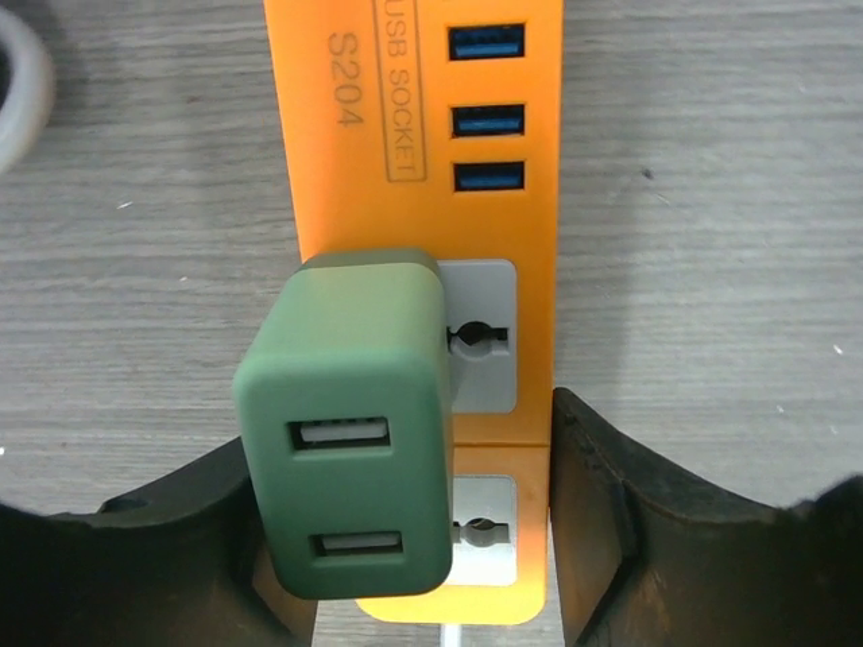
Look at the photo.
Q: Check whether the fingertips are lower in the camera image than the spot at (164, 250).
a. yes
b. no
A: a
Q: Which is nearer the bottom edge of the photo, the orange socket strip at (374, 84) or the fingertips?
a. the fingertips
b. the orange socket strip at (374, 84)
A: a
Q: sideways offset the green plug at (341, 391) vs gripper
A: left by 1.1 centimetres
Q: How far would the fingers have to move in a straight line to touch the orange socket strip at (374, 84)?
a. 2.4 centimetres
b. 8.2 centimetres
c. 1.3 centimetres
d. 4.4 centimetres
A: b
